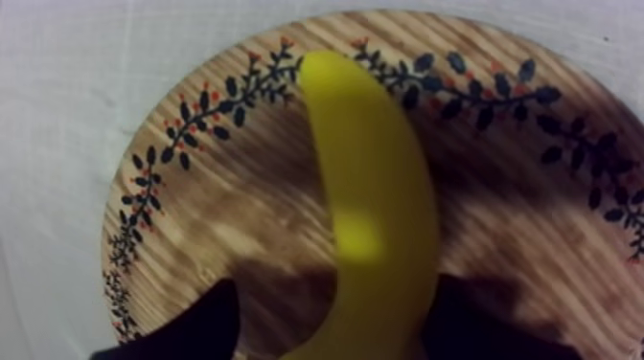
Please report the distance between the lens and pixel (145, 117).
18.4 centimeters.
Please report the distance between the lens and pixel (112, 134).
19.5 centimeters.
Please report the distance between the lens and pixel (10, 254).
28.5 centimeters.
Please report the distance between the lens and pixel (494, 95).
11.6 centimeters.
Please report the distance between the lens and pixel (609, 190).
10.7 centimeters.
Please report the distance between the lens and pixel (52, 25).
19.8 centimeters.
